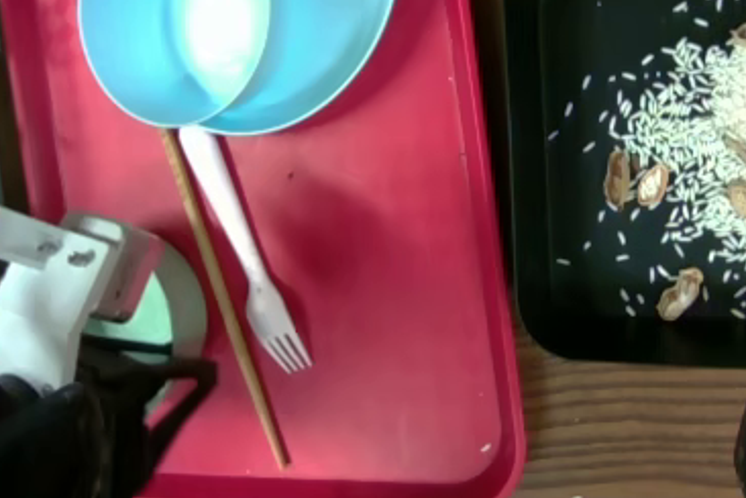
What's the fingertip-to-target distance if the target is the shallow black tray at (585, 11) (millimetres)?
It measures 258 millimetres.

